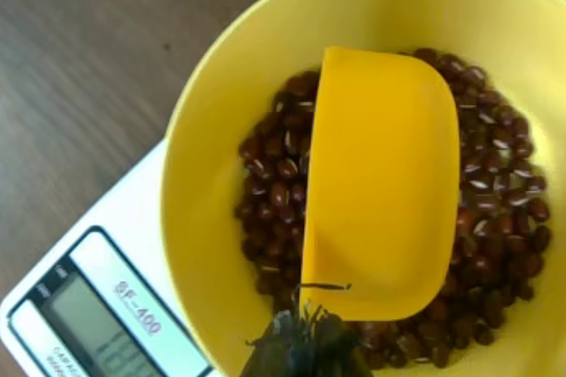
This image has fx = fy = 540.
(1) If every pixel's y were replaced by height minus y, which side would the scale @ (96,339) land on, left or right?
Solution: left
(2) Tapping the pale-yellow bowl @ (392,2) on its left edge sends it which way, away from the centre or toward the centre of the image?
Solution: away from the centre
